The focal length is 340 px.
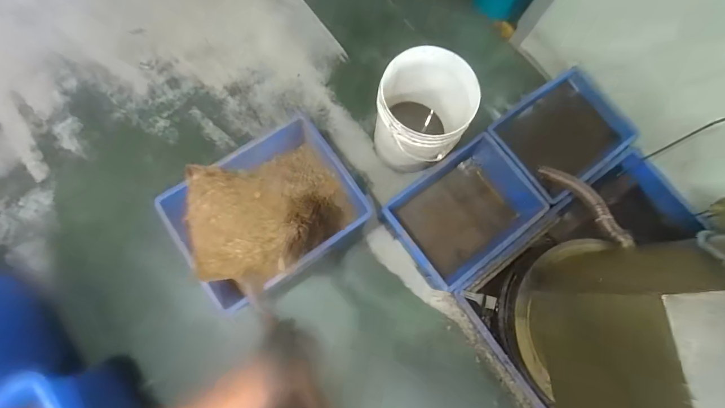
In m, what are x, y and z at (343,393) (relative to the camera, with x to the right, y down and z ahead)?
(-0.066, 0.643, 1.161)

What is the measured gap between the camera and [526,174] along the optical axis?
47.51 inches

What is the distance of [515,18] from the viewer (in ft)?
4.794

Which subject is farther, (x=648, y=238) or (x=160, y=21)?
(x=160, y=21)

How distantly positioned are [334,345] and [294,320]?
16.7 cm

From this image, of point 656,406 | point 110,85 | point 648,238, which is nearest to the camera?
point 656,406

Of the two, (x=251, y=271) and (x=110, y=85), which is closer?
(x=251, y=271)

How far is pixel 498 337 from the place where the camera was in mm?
1163

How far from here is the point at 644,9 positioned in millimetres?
1102

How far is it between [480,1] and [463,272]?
113.3 centimetres

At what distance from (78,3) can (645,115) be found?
2.501 meters

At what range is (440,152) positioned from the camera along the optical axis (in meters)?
1.174

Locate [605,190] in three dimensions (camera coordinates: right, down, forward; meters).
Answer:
(0.954, -0.054, 1.342)

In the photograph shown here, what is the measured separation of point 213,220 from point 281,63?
101.0 cm

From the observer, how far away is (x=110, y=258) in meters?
1.339

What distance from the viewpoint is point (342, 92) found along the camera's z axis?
1401 mm

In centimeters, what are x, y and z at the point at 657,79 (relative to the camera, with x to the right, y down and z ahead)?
(97.3, -41.3, 113.1)

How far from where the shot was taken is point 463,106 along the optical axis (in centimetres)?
105.7

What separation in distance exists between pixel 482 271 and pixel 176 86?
4.441ft

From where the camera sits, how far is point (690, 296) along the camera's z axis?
50.5 cm

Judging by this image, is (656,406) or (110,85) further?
(110,85)

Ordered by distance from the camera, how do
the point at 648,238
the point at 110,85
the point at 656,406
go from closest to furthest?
the point at 656,406 < the point at 648,238 < the point at 110,85

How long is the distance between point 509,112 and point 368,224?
0.663m
